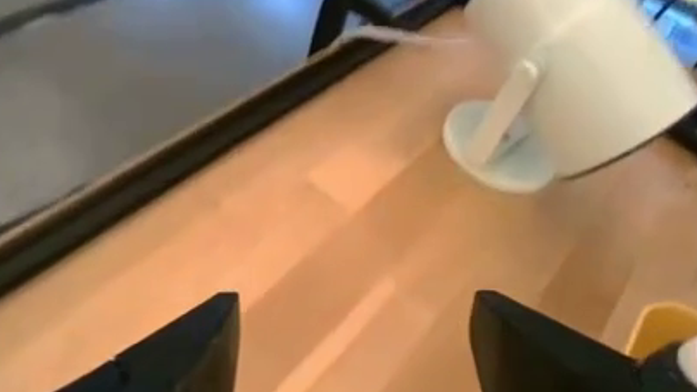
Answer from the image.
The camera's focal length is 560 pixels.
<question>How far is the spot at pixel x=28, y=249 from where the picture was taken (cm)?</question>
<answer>30.6</answer>
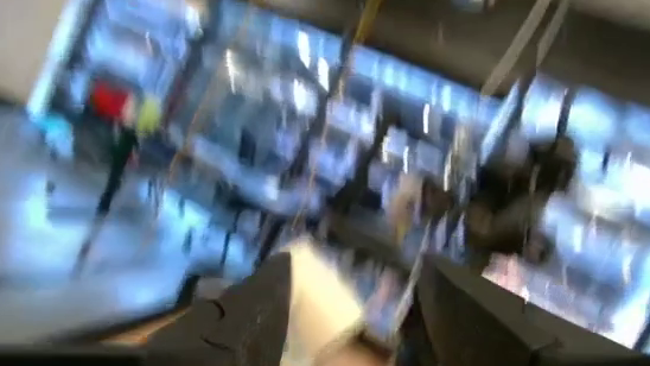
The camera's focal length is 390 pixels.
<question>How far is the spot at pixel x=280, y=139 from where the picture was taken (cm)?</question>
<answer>344.5</answer>
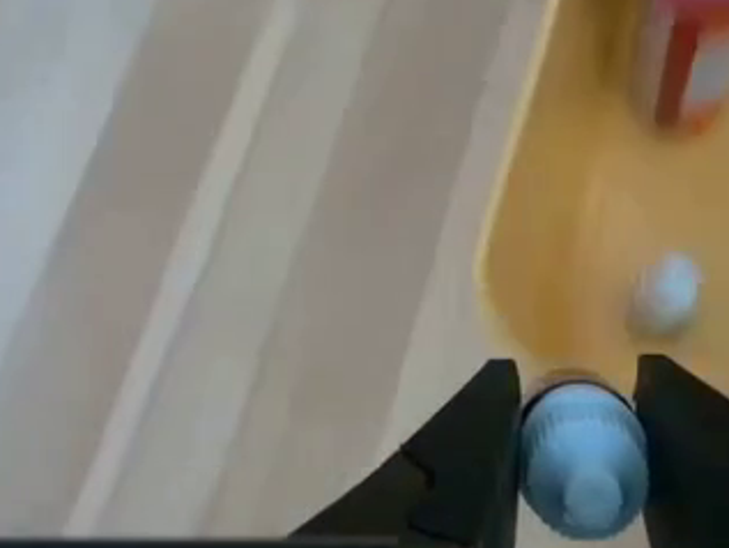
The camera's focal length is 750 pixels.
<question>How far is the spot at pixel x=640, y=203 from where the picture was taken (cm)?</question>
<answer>23.8</answer>
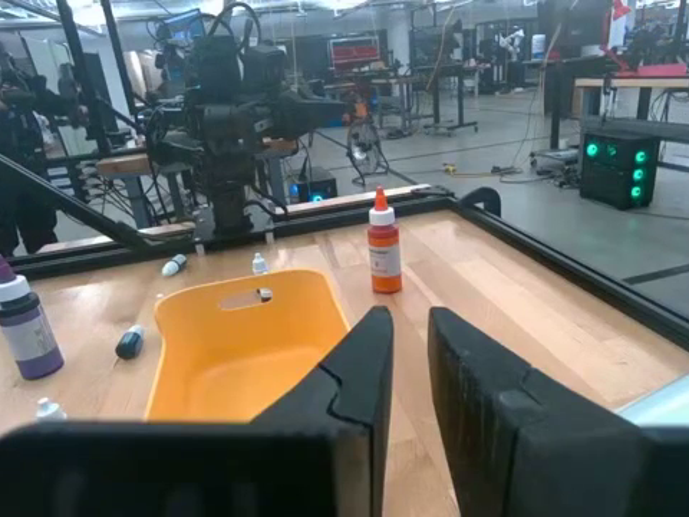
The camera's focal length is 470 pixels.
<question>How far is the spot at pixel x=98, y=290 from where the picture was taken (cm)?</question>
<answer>63.9</answer>
